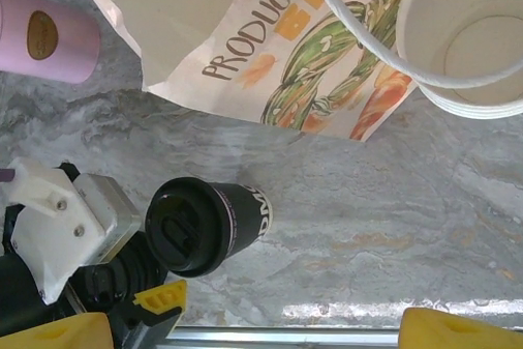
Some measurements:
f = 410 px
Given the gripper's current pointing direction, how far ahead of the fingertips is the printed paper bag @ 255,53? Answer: Still 9.9 cm.
